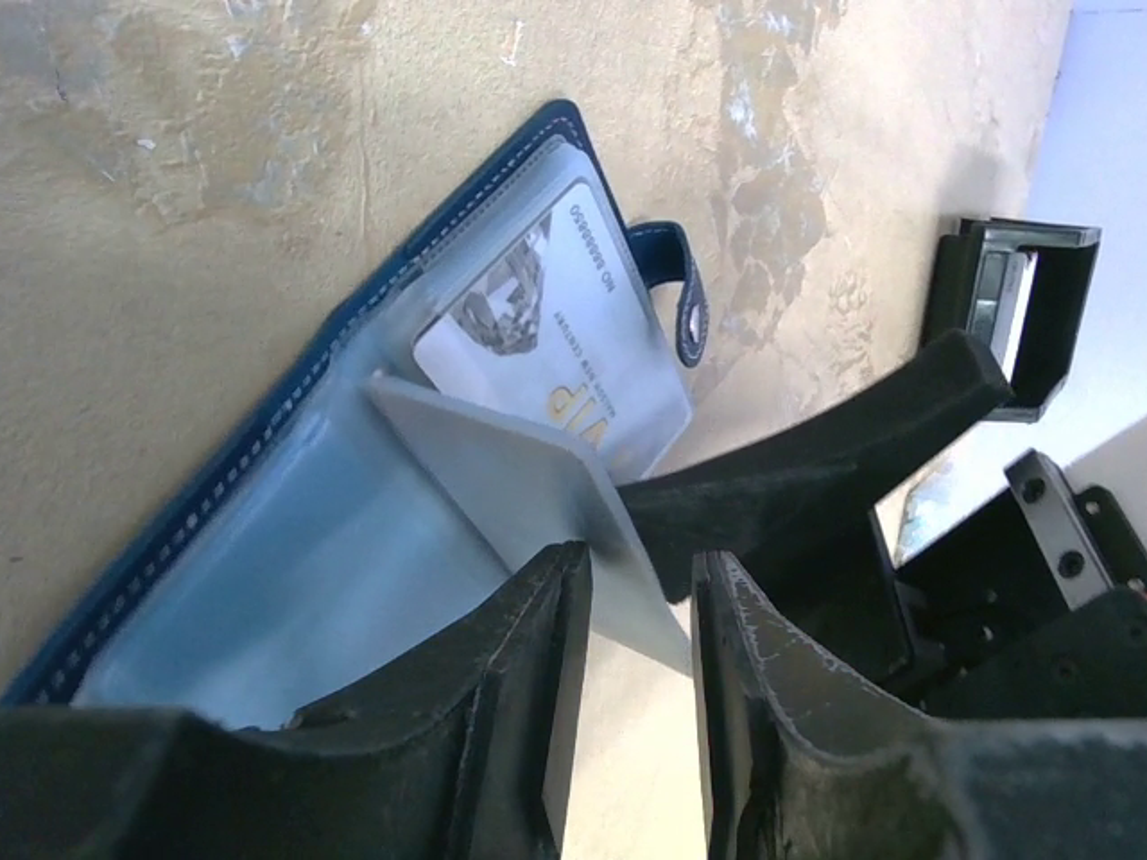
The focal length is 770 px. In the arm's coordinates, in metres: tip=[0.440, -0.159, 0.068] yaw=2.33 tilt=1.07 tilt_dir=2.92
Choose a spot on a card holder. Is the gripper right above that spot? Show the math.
Card holder: at (296, 572)
Going straight down, the gripper lands at: (608, 552)
Offset right in the picture ≈ -0.036 m
Offset up in the picture ≈ -0.003 m
Picture right, in the arm's axes = (cos(yaw), sin(yaw)) = (cos(2.33), sin(2.33)) = (-0.688, 0.725)
Picture up, in the arm's axes = (-sin(yaw), cos(yaw)) = (-0.725, -0.688)
Move = offset right × picture right + offset up × picture up = -0.036 × (-0.688, 0.725) + (-0.003) × (-0.725, -0.688) = (0.027, -0.024) m
New position = tip + move = (0.440, -0.159) + (0.027, -0.024) = (0.467, -0.183) m
Distance to move = √(0.027² + (-0.024)²) = 0.036 m
Lined up (within 0.02 m)? 0.036 ≥ 0.02, so no
